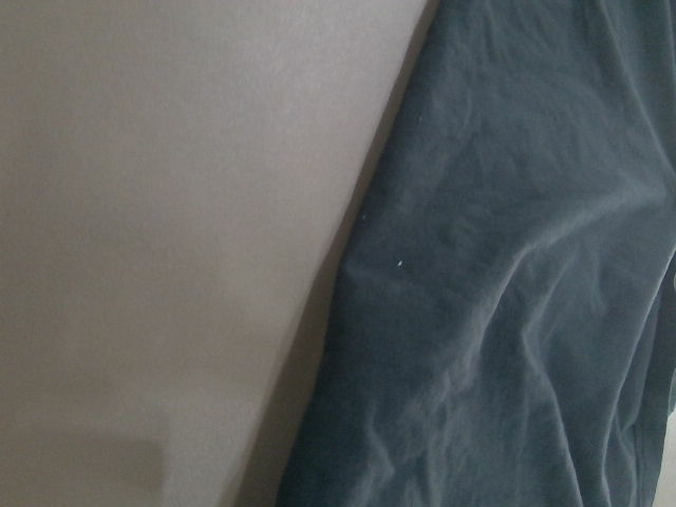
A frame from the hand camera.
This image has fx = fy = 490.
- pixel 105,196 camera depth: 142 millimeters
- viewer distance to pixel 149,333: 152 millimeters
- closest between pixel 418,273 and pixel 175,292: pixel 175,292
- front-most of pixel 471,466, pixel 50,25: pixel 50,25
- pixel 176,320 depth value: 156 millimeters
